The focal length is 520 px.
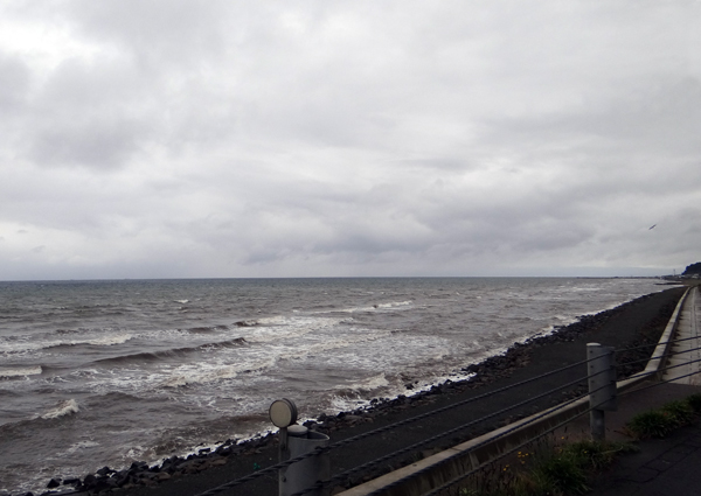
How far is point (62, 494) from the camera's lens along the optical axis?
22.8 feet

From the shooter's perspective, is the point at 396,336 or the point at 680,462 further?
the point at 396,336

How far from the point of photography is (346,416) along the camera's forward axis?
419 inches

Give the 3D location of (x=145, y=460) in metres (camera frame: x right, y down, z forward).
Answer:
(-3.50, 3.63, 8.84)

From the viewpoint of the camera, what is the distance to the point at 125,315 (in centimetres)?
4147

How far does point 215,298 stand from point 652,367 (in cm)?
6583

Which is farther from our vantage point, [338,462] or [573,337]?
[573,337]

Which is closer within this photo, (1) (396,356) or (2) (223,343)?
(1) (396,356)

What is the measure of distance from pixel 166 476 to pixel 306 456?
5756mm

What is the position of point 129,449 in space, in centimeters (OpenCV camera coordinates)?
(-401, 366, 939)

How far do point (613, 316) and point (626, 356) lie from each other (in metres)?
17.4

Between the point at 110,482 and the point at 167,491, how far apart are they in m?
0.96

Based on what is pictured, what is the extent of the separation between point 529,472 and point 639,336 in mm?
18666

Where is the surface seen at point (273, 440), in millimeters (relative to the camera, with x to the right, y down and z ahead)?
(-1340, 3376, 9070)

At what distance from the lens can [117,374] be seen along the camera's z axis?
16.8 m

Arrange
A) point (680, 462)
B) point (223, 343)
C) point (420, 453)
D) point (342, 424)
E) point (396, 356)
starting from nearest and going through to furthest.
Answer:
point (680, 462) < point (420, 453) < point (342, 424) < point (396, 356) < point (223, 343)

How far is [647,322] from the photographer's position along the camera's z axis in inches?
1013

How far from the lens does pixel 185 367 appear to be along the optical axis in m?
17.8

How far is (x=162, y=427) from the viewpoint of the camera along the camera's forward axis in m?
10.8

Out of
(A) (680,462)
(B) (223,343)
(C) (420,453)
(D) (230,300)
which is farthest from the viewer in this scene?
(D) (230,300)

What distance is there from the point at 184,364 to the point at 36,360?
20.0 feet

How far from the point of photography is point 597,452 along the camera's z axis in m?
5.22

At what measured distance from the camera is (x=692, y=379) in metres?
9.35
